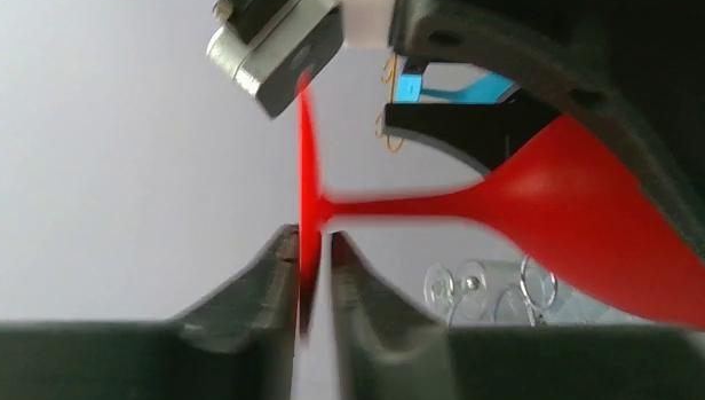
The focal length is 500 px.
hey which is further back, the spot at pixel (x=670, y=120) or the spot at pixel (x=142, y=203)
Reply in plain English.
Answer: Farther: the spot at pixel (x=142, y=203)
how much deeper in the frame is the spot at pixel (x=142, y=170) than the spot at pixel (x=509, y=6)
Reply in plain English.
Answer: By about 58.7 centimeters.
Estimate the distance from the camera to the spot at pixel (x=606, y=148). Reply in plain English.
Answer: 13.5 centimeters from the camera.
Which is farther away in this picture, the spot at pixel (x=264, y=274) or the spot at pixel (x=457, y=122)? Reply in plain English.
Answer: The farther one is the spot at pixel (x=457, y=122).
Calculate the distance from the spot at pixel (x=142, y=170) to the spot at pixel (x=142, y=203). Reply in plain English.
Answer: It comes to 4.9 centimeters.
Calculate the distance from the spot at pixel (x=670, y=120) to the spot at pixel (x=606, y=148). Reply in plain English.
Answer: About 2.4 centimeters apart.
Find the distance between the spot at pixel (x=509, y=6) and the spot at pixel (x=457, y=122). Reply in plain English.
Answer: roughly 9.8 centimeters
